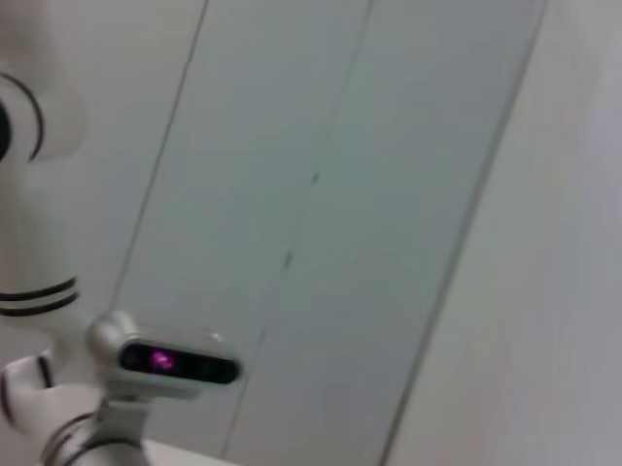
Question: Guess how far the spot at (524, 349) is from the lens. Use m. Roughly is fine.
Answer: 0.9 m.

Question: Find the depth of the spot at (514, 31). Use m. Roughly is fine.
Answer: 1.3 m.

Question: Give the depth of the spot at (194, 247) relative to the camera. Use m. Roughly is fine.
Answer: 1.4 m.

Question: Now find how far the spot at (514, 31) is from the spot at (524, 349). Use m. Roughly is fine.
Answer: 0.7 m.

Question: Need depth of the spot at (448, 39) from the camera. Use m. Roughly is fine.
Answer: 1.3 m.

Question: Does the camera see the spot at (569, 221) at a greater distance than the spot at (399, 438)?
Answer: No.

